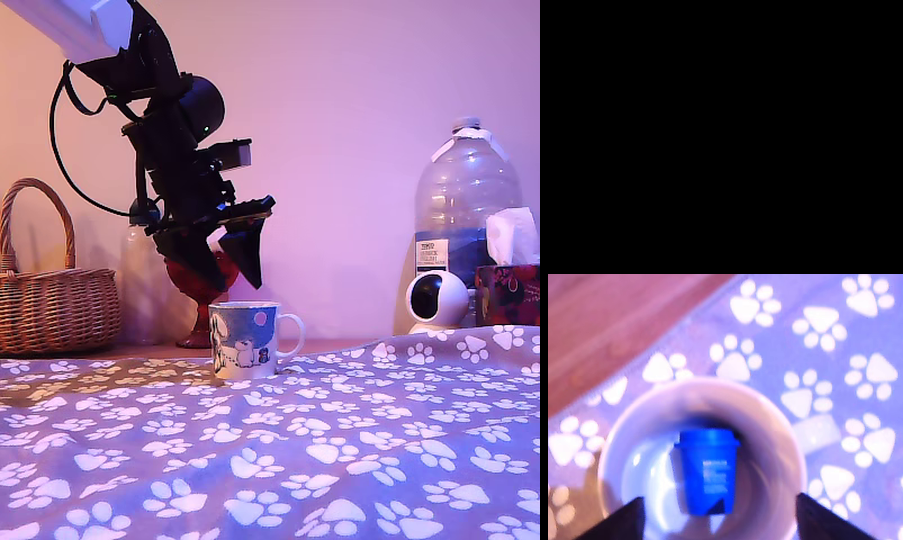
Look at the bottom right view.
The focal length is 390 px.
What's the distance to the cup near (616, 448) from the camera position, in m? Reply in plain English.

From where the picture was taken, the cup near (616, 448) is about 0.158 m away.

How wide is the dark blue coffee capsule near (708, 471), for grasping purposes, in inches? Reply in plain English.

Edge to edge, the dark blue coffee capsule near (708, 471) spans 1.1 in.

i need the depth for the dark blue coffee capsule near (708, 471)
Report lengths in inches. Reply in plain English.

The distance between the lens and the dark blue coffee capsule near (708, 471) is 7.6 in.

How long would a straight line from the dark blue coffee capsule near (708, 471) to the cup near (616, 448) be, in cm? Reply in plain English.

The cup near (616, 448) lies at a distance from the dark blue coffee capsule near (708, 471) of about 5.4 cm.

